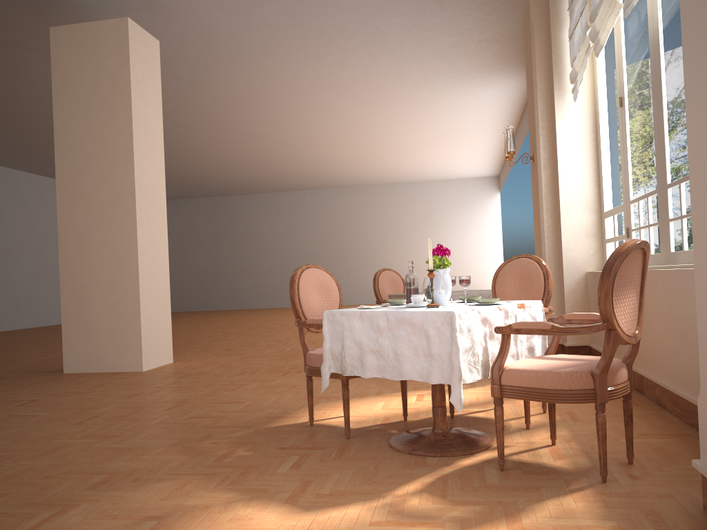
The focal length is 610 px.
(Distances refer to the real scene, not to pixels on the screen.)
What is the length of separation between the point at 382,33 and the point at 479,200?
12.6 metres

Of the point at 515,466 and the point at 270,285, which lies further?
the point at 270,285

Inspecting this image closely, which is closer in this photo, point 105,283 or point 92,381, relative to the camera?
point 92,381

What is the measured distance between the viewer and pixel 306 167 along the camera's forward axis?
1686 cm

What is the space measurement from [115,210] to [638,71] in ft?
16.1

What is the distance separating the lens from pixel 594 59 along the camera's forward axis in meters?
5.46

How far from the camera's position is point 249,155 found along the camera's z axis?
14995 millimetres

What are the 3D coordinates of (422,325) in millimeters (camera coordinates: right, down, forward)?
(292, 225, 2601)

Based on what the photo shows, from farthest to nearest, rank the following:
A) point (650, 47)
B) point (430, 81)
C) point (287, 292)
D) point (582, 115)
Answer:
point (287, 292)
point (430, 81)
point (582, 115)
point (650, 47)

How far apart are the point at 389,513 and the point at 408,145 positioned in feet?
43.2

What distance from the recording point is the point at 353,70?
928cm

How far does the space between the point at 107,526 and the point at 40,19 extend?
6.81 m

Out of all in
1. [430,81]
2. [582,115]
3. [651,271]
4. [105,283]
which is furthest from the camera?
[430,81]

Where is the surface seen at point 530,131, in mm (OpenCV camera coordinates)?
(1791, -1427, 6192)

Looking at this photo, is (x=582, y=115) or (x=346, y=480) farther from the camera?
(x=582, y=115)

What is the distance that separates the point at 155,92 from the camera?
6.73 meters

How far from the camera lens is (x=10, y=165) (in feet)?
48.8

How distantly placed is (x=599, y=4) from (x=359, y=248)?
54.0 ft

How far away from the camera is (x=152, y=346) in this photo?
252 inches

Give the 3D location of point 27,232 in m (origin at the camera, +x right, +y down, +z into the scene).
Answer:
(-8.34, -1.03, 15.69)

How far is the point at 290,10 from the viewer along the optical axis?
7123 millimetres

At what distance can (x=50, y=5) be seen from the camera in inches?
265

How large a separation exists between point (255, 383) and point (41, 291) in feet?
43.4
